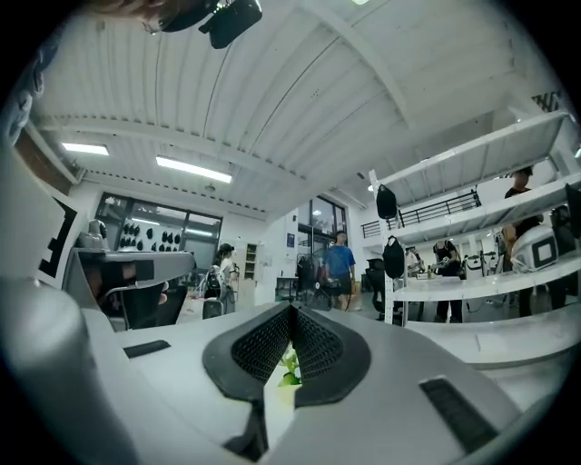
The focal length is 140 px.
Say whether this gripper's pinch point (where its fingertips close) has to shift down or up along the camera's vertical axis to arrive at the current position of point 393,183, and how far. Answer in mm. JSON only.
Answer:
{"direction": "up", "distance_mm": 462}

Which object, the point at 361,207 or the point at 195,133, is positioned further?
the point at 361,207

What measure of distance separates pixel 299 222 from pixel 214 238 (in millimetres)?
3038

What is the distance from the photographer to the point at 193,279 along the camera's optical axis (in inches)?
110.95

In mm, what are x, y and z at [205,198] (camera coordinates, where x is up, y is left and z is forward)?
(934, 2194, 3103)

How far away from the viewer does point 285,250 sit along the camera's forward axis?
4.263 meters

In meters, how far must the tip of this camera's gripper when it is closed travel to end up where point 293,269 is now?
4.301

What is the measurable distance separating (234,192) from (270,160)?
135.8cm

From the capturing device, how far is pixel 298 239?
4987 mm

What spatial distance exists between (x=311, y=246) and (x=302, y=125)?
4298 mm

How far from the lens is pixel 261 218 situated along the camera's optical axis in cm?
395.1

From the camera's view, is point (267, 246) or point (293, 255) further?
point (293, 255)

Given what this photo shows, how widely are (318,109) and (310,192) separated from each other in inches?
57.79

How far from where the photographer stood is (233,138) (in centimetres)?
159.0

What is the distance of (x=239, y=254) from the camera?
3.022m

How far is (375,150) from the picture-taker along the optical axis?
1.489 metres

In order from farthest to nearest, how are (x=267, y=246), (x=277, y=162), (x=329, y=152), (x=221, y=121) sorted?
1. (x=267, y=246)
2. (x=277, y=162)
3. (x=329, y=152)
4. (x=221, y=121)

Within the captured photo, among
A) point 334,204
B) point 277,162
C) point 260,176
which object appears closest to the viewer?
point 277,162

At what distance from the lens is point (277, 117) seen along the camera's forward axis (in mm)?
1339

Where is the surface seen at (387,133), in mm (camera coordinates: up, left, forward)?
(1327, -1243, 1318)

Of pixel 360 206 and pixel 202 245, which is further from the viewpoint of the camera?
pixel 360 206

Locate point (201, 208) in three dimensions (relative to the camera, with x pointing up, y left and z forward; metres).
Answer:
(0.682, 2.323, 3.113)

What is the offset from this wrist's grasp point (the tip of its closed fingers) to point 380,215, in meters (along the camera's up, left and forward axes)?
(0.193, -0.653, 0.779)

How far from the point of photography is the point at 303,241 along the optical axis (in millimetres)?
5148

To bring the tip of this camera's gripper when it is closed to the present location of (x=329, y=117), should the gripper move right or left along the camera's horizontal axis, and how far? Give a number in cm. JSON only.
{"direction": "right", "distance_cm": 46.7}

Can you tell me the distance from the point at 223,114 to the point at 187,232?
112.60 inches

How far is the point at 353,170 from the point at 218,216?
3.406 meters
